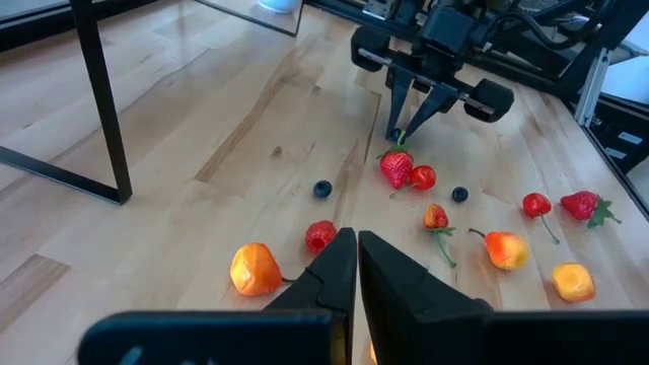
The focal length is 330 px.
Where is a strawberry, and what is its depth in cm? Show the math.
Position in the image: (584, 204)
Edge pixels: (588, 191), (593, 226)
Apparent size = √((593 − 588)² + (226 − 191)²) = 35 px
True size ≈ 4.1 cm
Distance = focal length × true size / apparent size = 330 × 4.1 / 35 = 38.7 cm
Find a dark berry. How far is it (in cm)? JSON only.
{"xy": [322, 186], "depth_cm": 29.4}
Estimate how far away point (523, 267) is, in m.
0.30
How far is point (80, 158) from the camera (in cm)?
25.7
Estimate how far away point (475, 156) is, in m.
0.41
